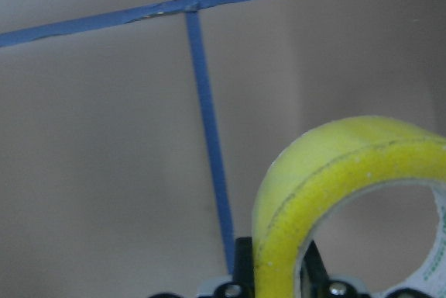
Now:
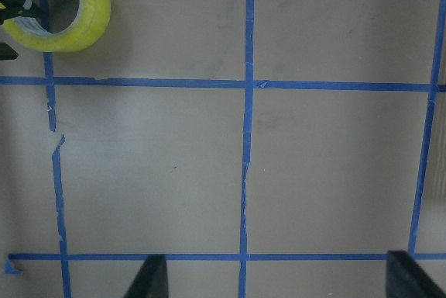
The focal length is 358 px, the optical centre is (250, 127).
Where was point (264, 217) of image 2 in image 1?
out of view
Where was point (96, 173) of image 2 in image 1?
out of view
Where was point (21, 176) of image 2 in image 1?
out of view
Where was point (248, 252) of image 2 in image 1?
out of view
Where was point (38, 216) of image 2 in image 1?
out of view
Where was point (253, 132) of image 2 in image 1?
out of view
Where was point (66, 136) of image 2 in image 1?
out of view
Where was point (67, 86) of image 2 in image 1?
out of view
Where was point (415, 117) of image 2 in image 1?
out of view
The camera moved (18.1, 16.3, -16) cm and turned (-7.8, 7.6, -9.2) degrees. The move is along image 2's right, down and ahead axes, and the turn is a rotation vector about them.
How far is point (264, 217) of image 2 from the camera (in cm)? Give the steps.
Same point in image 1: out of view, so can't triangulate
Depth ≈ 49.1 cm
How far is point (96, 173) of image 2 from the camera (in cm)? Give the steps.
Same point in image 1: out of view, so can't triangulate
Depth ≈ 46.8 cm
